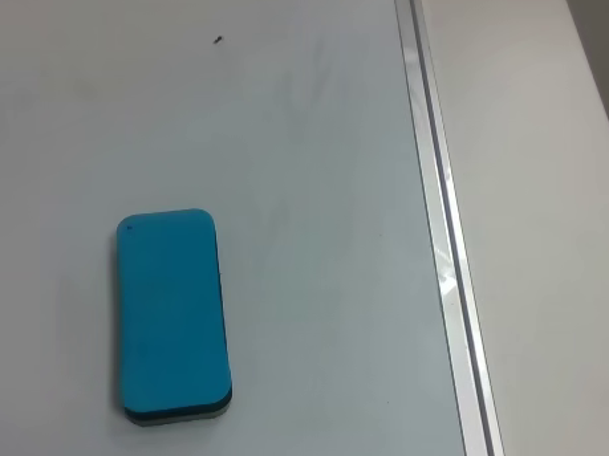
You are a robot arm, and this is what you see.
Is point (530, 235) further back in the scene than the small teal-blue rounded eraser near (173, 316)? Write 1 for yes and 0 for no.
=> 1
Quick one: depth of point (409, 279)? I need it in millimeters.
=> From where the picture was taken, point (409, 279) is about 418 mm away.
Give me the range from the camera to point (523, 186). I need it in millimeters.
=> From where the picture was taken, point (523, 186) is about 458 mm away.
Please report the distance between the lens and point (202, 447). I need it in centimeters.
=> The distance between the lens and point (202, 447) is 36.2 cm.
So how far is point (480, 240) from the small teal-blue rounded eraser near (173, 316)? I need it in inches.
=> Point (480, 240) and the small teal-blue rounded eraser near (173, 316) sit about 6.8 in from each other.
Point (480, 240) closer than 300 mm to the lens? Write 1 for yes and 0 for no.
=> 0
